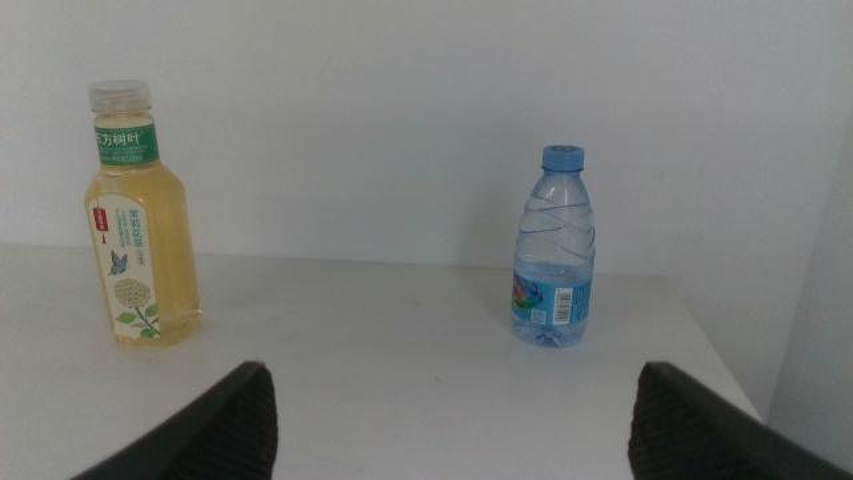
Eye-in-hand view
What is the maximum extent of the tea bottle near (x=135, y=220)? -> Looks like 0.206 metres.
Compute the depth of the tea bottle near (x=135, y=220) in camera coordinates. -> That's 0.445 metres.
